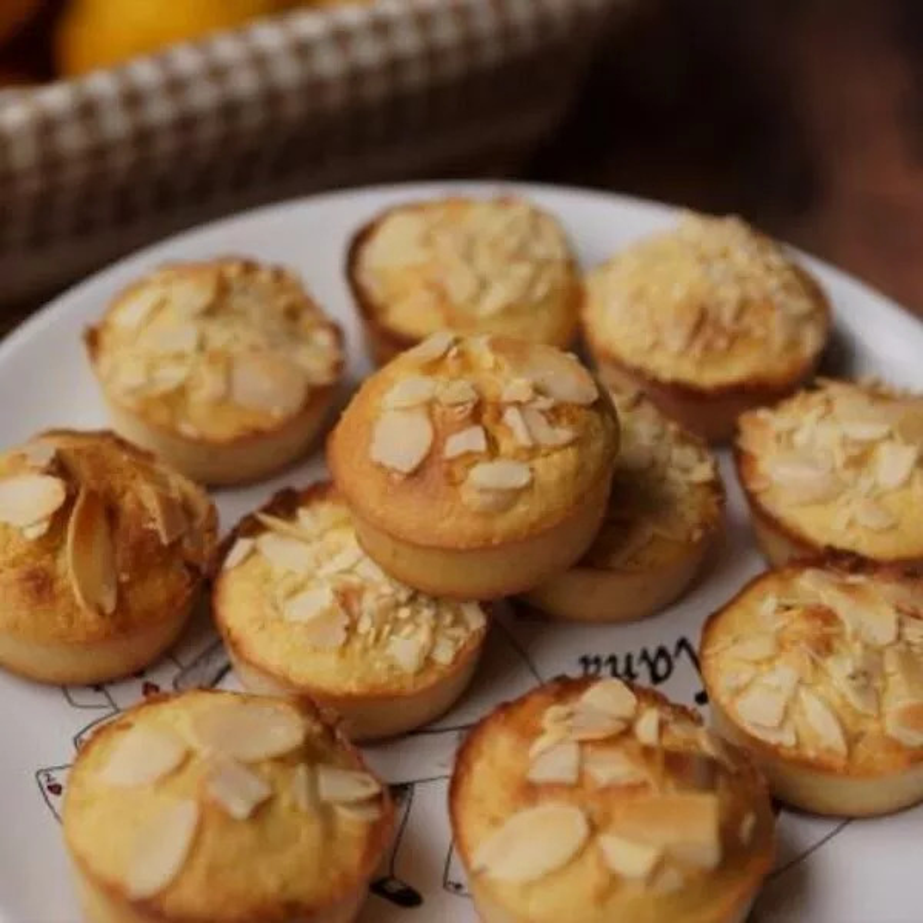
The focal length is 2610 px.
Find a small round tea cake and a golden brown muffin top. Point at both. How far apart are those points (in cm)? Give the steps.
Small round tea cake: pixel (476, 465), depth ≈ 43.6 cm
Golden brown muffin top: pixel (225, 809), depth ≈ 40.4 cm
Difference in the image plane ≈ 6.6 cm
Depth difference = 43.6 - 40.4 = 3.2 cm
Distance = √(difference in the image plane² + depth difference²) = √(6.6² + 3.2²) = 7.3 cm
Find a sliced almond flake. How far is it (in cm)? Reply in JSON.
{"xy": [91, 554], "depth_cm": 44.5}
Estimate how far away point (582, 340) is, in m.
0.516
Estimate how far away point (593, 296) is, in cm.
51.3
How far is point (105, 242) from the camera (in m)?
0.563
